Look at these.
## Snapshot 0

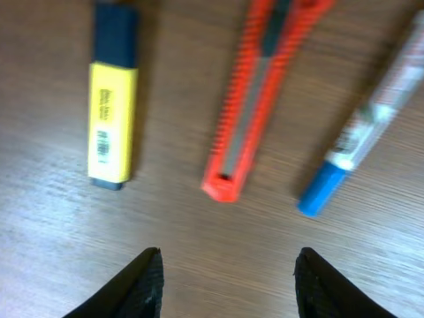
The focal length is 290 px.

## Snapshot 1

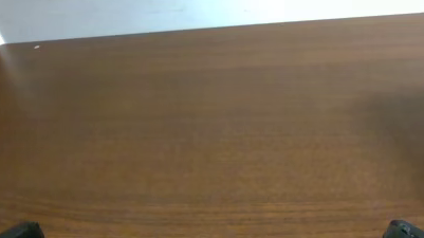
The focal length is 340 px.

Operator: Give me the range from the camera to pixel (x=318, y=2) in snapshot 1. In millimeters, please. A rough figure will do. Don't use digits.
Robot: Five hundred seventy-one millimetres.
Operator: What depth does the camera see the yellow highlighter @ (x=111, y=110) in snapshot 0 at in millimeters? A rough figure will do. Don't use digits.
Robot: One hundred seventy-eight millimetres.
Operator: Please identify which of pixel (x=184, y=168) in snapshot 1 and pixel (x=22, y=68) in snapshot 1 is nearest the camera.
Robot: Pixel (x=184, y=168) in snapshot 1.
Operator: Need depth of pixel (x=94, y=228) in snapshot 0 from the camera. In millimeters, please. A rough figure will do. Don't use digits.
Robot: Two hundred thirty-two millimetres.
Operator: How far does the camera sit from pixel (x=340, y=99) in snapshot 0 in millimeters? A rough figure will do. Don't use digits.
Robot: One hundred sixty-seven millimetres.
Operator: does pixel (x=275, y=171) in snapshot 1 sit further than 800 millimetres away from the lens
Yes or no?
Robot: No.
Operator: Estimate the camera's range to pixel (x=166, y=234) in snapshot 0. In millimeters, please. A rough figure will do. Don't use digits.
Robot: Two hundred twenty-two millimetres.
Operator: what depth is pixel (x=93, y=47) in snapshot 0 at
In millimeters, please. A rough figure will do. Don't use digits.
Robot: One hundred sixty-six millimetres.
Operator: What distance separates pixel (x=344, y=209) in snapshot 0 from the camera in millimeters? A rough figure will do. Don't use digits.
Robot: One hundred ninety-one millimetres.
